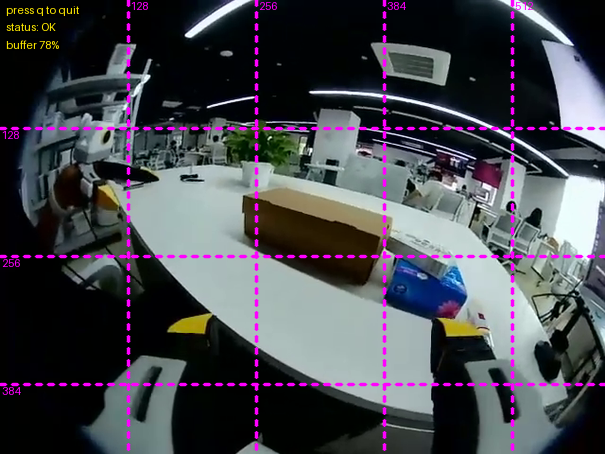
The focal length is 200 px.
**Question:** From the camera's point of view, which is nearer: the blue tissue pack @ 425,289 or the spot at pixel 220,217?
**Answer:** the blue tissue pack @ 425,289

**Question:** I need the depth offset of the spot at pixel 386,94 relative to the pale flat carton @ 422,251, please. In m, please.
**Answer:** 2.966 meters

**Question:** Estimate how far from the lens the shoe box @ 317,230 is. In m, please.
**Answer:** 0.350 meters

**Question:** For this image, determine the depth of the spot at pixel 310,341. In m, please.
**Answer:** 0.213 meters

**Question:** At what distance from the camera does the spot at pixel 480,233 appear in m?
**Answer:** 2.155 meters

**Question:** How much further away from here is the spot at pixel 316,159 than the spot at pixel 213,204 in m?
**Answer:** 4.629 meters

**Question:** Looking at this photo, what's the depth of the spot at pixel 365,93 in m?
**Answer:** 3.388 meters

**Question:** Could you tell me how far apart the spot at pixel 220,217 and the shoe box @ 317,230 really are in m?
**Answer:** 0.334 meters

